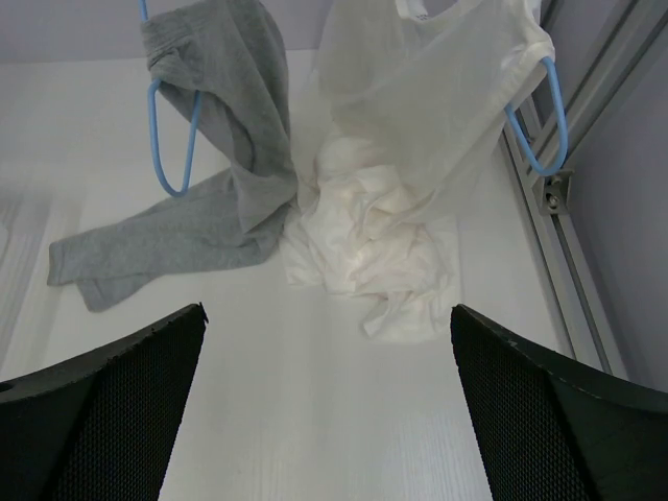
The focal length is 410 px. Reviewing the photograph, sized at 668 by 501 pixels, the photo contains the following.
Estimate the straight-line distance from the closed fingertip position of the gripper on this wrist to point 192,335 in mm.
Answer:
46

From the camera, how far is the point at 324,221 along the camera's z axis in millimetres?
480

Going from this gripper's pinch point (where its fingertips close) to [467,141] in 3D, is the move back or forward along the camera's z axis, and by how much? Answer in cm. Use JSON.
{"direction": "forward", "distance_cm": 12.6}

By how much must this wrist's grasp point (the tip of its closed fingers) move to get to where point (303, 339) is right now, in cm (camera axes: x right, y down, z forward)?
(-3.2, 8.0, 32.9)

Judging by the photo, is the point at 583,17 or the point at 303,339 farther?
the point at 583,17

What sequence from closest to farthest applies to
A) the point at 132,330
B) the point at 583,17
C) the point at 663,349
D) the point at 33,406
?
the point at 33,406
the point at 663,349
the point at 132,330
the point at 583,17

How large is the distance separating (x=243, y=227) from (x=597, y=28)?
0.50m

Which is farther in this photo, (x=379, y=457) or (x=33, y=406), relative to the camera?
(x=379, y=457)

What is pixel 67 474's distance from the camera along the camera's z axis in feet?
0.24

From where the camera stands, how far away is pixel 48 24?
0.65 m

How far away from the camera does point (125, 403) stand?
9.5 centimetres

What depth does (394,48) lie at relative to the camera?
1.290 feet

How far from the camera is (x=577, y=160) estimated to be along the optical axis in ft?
1.49

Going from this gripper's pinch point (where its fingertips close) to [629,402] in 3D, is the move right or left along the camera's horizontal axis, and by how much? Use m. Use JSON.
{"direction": "right", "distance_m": 0.053}

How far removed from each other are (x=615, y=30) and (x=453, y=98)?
182mm

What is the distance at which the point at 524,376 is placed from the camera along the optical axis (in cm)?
9.3

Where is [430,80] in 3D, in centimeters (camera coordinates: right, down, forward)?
(7.3, -13.0, 30.6)

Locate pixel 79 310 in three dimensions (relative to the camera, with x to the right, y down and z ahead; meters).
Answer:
(-0.317, 0.071, 0.506)

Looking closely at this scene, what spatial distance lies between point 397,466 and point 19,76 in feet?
2.80

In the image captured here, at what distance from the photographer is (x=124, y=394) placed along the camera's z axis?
3.70 inches

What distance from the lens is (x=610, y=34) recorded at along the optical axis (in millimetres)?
344

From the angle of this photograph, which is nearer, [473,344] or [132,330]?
[473,344]

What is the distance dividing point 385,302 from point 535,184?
0.24 metres

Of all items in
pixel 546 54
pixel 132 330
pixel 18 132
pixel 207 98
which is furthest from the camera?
pixel 18 132

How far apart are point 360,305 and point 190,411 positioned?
0.740 ft

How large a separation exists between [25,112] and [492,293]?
77.2 cm

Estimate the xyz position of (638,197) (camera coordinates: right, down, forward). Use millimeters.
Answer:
(302, -56, 401)
